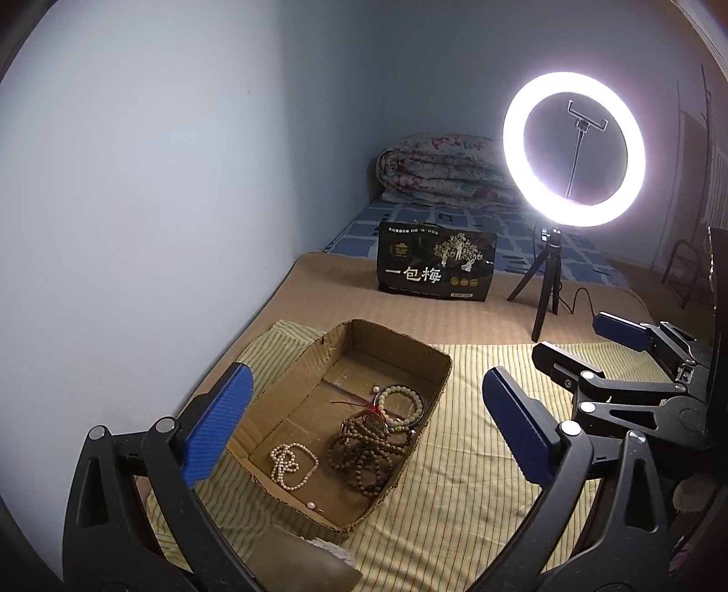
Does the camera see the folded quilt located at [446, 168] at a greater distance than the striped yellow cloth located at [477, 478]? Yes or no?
yes
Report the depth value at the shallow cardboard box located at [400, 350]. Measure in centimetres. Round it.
39
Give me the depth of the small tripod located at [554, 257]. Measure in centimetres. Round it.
41
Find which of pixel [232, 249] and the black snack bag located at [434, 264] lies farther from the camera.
black snack bag located at [434, 264]
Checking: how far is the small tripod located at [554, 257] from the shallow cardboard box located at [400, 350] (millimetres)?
321
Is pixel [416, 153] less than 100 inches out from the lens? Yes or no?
yes
